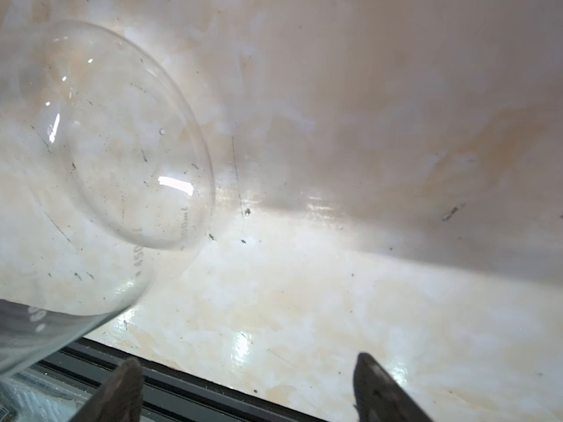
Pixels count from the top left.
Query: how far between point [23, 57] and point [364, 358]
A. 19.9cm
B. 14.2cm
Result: A.
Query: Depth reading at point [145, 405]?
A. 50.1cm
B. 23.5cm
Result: B.
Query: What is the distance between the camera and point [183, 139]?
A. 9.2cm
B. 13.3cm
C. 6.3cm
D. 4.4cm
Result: B.
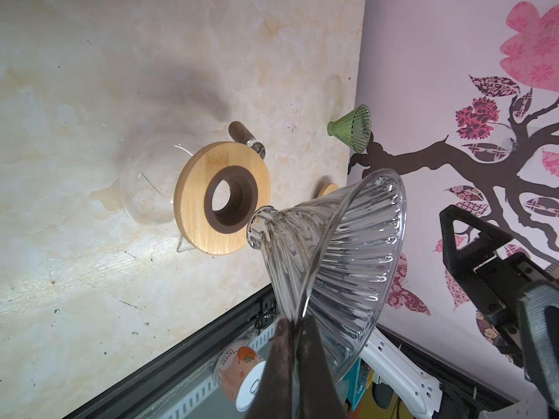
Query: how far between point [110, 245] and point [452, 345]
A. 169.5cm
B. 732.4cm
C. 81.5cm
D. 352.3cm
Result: C.
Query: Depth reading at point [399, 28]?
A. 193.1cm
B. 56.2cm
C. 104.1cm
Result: B.
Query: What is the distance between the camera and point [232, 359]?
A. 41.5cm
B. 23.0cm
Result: A.
